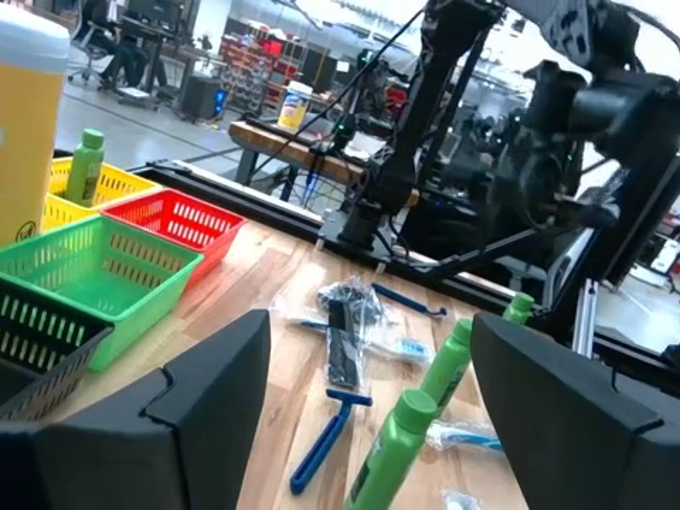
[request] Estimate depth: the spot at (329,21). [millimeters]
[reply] ~3725 millimeters
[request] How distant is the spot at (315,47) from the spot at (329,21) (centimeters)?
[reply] ~24.1 centimeters
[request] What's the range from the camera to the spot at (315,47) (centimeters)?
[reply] ~371.4 centimeters
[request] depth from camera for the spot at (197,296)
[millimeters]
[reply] ~464 millimeters
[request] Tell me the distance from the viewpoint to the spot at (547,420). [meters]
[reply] ~0.077 meters
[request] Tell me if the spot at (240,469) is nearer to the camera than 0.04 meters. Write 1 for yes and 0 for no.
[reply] 0
